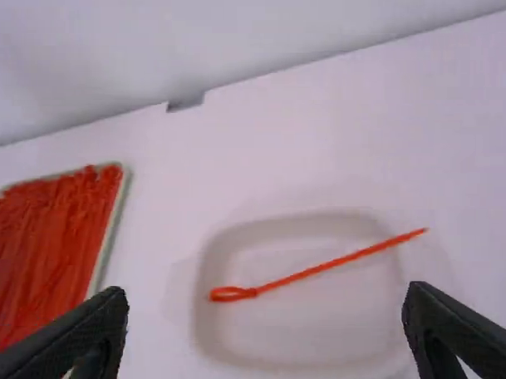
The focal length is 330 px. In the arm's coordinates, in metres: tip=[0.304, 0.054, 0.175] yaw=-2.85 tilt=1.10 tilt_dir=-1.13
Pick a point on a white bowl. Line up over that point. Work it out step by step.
White bowl: pixel (214, 333)
Where the gripper would land: (344, 373)
Offset right in the picture ≈ -0.112 m
Offset up in the picture ≈ 0.035 m
Picture right, in the arm's axes = (cos(yaw), sin(yaw)) = (cos(-2.85), sin(-2.85)) = (-0.958, -0.287)
Picture up, in the arm's axes = (-sin(yaw), cos(yaw)) = (0.287, -0.958)
Move = offset right × picture right + offset up × picture up = -0.112 × (-0.958, -0.287) + 0.035 × (0.287, -0.958) = (0.117, -0.001) m
Target = tip + move = (0.304, 0.054) + (0.117, -0.001) = (0.421, 0.053) m
Length of the move = √(0.117² + (-0.001)²) = 0.117 m
Lined up already (within 0.02 m)? 0.117 ≥ 0.02, so no
